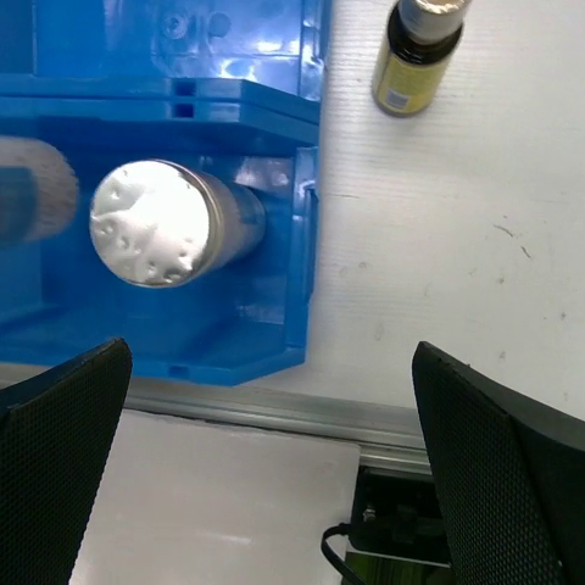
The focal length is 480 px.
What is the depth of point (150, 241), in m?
0.21
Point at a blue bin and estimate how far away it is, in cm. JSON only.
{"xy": [107, 79], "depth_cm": 24.7}
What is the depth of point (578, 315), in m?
0.34
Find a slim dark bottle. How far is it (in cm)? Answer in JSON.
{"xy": [424, 33], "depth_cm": 20.8}
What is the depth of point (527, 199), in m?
0.34
